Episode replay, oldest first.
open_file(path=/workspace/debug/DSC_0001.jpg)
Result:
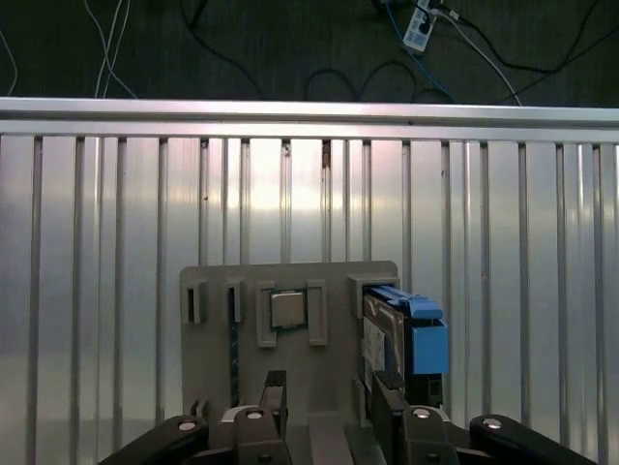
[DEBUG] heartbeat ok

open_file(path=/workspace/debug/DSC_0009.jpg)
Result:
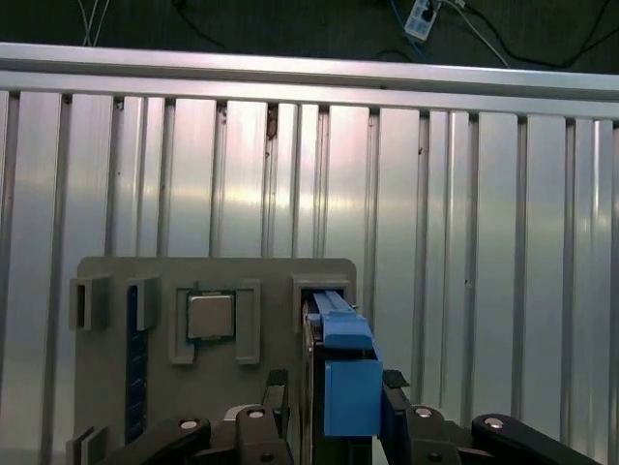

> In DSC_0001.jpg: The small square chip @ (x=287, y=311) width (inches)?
1.2
